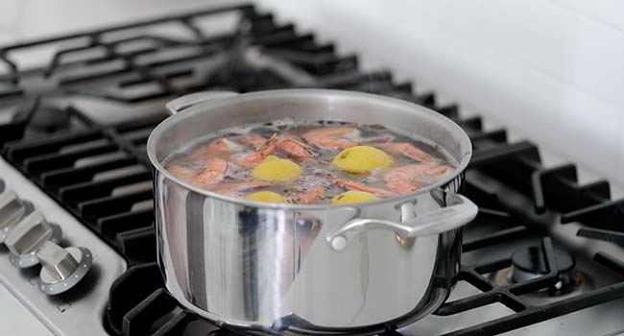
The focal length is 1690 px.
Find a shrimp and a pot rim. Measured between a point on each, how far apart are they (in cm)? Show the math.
Shrimp: at (272, 149), depth: about 138.7 cm
Pot rim: at (308, 91), depth: about 144.0 cm
Difference in the image plane: about 5.8 cm
Depth difference = 144.0 - 138.7 = 5.3 cm
Straight-line distance = sqrt(difference in the image plane^2 + depth difference^2) = sqrt(5.8^2 + 5.3^2) = 7.9 cm
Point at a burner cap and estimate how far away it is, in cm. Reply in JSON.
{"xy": [537, 263], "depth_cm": 146.2}
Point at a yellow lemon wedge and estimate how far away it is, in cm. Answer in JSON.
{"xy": [361, 159], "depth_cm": 135.8}
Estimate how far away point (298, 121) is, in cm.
144.9
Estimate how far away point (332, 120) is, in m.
1.445
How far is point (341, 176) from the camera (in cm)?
134.7
